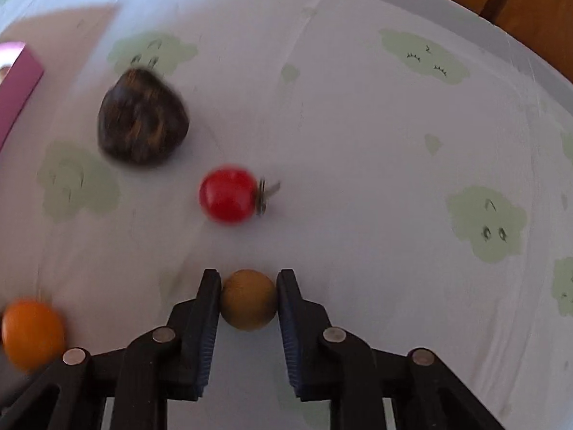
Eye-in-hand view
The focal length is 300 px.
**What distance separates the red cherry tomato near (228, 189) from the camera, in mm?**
120 mm

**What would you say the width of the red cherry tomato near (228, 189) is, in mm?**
24 mm

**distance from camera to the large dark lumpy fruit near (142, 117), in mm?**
124 mm

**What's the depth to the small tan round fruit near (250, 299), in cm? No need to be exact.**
10 cm

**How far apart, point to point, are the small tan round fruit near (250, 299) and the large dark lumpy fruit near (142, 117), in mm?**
90 mm

